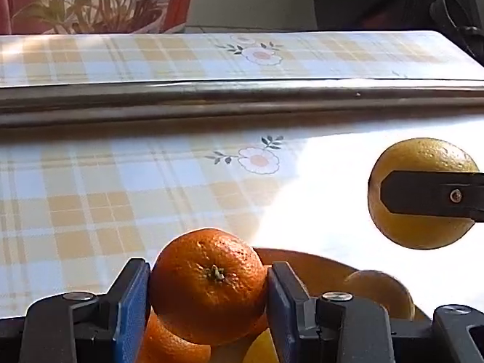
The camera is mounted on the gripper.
From the camera's view, to catch the lemon at x=418, y=152 before it topples sideways into the small orange at x=208, y=280, put the support on its left or right side? Answer: Left.
Sorting items by how far they are from the camera, closest first, does the lemon at x=418, y=152 come after the small orange at x=208, y=280? Answer: Yes.
Counting sideways only, which of the small orange at x=208, y=280 or the lemon at x=418, y=152 sits farther from the right side of the frame? Answer: The small orange.
Is it correct to say that the lemon at x=418, y=152 sits farther from the camera than the long metal pole at x=96, y=102? Answer: No.
Moving sideways, through which edge could the long metal pole at x=96, y=102 leave the frame after the shorter trip: left or right? Answer: Left.
